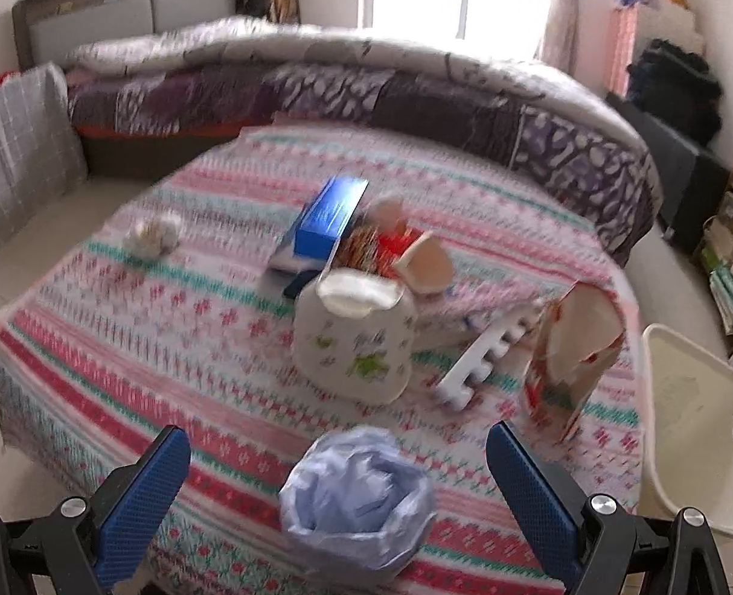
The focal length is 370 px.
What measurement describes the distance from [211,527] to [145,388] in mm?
120

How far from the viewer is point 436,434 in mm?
235

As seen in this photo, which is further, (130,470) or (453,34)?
(453,34)

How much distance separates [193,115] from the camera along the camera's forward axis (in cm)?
78.9

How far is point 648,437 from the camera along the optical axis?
233 millimetres

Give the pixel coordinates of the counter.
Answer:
(117,361)

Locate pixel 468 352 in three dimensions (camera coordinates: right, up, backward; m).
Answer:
(0.077, -0.040, -0.271)

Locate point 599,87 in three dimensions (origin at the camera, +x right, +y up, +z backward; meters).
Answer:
(1.637, 1.480, -1.901)

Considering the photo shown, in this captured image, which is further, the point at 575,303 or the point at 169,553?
the point at 575,303

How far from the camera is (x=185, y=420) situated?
225mm

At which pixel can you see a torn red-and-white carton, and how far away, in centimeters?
[570, 361], 21.5 centimeters

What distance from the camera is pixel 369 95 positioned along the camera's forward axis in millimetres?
656

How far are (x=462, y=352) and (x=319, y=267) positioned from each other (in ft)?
0.43

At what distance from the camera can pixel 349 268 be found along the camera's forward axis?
0.975 ft

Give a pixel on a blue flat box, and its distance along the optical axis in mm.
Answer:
[331,216], 330 mm

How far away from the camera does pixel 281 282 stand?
1.085 ft

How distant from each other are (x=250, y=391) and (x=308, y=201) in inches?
10.45

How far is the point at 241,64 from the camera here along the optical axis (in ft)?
2.60

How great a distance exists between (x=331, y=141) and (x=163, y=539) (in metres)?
0.56

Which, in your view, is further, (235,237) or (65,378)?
(235,237)

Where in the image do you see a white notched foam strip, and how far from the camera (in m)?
(491, 349), 0.277 m

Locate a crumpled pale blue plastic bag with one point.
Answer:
(355, 506)
